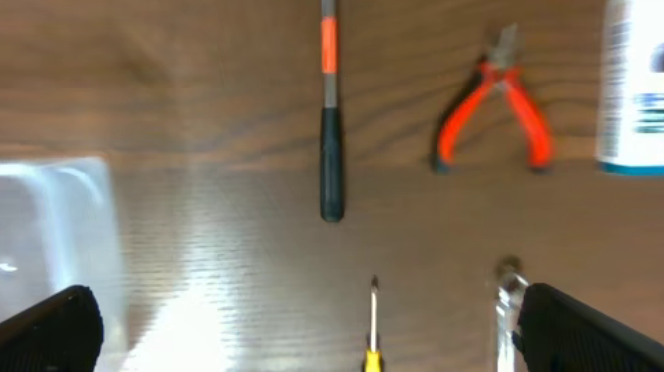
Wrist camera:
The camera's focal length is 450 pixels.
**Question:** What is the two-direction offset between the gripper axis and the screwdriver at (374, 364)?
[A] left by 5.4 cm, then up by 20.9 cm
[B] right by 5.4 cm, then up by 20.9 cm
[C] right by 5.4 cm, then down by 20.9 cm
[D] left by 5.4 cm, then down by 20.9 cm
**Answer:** [C] right by 5.4 cm, then down by 20.9 cm

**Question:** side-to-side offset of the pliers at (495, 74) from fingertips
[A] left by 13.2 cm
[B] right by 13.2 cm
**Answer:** [B] right by 13.2 cm

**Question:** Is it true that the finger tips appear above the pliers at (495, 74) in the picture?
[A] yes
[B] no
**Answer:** [B] no

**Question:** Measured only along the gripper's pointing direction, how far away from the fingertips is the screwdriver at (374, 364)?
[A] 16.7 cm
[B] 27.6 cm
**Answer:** [A] 16.7 cm

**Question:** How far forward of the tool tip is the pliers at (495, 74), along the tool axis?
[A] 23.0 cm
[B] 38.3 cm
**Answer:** [A] 23.0 cm

